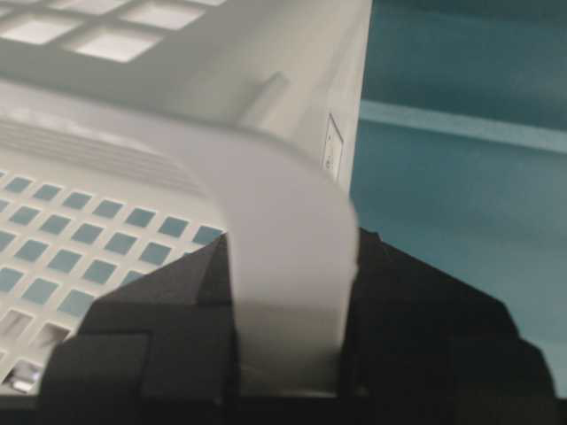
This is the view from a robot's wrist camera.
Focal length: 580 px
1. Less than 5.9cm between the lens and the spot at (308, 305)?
No
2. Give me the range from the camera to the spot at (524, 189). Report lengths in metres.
The camera is 0.356m from the spot at (524, 189).
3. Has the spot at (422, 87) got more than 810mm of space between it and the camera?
No
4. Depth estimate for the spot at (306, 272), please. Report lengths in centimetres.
It's 9.0cm away.
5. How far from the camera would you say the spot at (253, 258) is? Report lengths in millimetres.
I'd estimate 90mm.
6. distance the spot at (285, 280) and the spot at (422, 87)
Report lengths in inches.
roughly 11.1in
